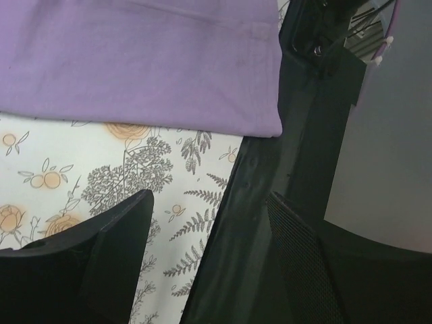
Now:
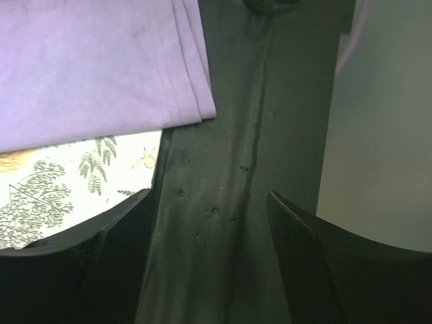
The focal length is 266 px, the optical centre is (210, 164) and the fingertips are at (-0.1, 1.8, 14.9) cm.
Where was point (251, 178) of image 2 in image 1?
[292, 184]
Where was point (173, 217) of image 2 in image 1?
[239, 201]
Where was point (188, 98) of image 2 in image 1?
[268, 120]
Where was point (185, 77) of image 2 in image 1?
[267, 105]
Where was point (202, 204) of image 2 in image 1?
[258, 195]
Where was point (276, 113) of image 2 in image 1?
[312, 143]
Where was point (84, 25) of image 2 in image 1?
[205, 46]
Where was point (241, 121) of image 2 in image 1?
[291, 144]
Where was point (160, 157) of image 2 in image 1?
[238, 156]
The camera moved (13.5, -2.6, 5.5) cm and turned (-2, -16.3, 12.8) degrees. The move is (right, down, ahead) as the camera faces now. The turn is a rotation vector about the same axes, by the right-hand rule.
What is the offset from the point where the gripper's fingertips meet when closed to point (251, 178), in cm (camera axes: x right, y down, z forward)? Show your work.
In image 1: (292, 184)
Lens distortion: small
Corrected for the turn = (292, 184) rotated by (2, 16.3, -12.8) degrees = (387, 146)
Parallax in x = 387 - 251 = 136 px
Pixels from centre = 387 - 210 = 177 px
Depth = (focal length * move right - pixels from centre * move ahead) / parallax = (266 * 13.5 - 177 * 5.5) / 136 = (3591 - 973.5) / 136 = 2617.5 / 136 = 19.2 cm
Right of the camera = (x - centre x) * depth / focal length = (251 - 210) * 19.2 / 266 = 3.0 cm
Down from the camera = (y - centre y) * depth / focal length = (178 - 164) * 19.2 / 266 = 1.0 cm
From the fingertips = (right, down, depth) - fingertips = (3.0, 1.0, 19.2) - (-0.1, 1.8, 14.9) = (3.1, -0.8, 4.3) cm
Is that point where the fingertips would close? no
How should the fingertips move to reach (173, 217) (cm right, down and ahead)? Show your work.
In image 1: (239, 201)
Lens distortion: small
Corrected for the turn = (239, 201) rotated by (2, 16.3, -12.8) degrees = (327, 177)
Parallax in x = 327 - 173 = 154 px
Pixels from centre = 327 - 210 = 117 px
Depth = (focal length * move right - pixels from centre * move ahead) / parallax = (266 * 13.5 - 117 * 5.5) / 154 = (3591 - 643.5) / 154 = 2947.5 / 154 = 19.1 cm
Right of the camera = (x - centre x) * depth / focal length = (173 - 210) * 19.1 / 266 = -2.7 cm
Down from the camera = (y - centre y) * depth / focal length = (217 - 164) * 19.1 / 266 = 3.8 cm
From the fingertips = (right, down, depth) - fingertips = (-2.7, 3.8, 19.1) - (-0.1, 1.8, 14.9) = (-2.6, 2.0, 4.2) cm
Is that point where the fingertips would close? no
